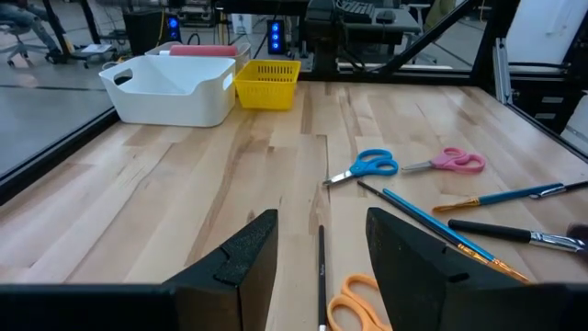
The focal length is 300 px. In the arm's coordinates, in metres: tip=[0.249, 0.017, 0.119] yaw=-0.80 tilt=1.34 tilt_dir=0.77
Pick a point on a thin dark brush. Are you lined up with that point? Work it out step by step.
Thin dark brush: pixel (321, 270)
Spot straight below the gripper: below the image
Gap right in the image ≈ 0.011 m
Gap up in the image ≈ 0.084 m
Image right, in the arm's axes = (cos(yaw), sin(yaw)) = (cos(-0.80), sin(-0.80)) = (0.697, -0.717)
Image up, in the arm's axes = (-sin(yaw), cos(yaw)) = (0.717, 0.697)
Move = gap right * image right + gap up * image up = 0.011 * (0.697, -0.717) + 0.084 * (0.717, 0.697) = (0.068, 0.051) m
Goal = tip + move = (0.249, 0.017) + (0.068, 0.051) = (0.317, 0.068) m
Distance to move = sqrt(0.068^2 + 0.051^2) = 0.085 m
Lined up (within 0.02 m)? 0.085 >= 0.02, so no
